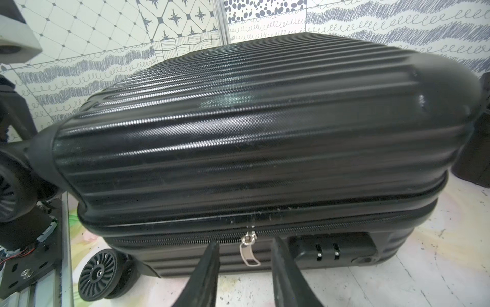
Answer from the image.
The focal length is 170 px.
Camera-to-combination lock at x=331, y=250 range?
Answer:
16.1 cm
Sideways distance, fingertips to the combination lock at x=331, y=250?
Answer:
Right by 8.3 cm
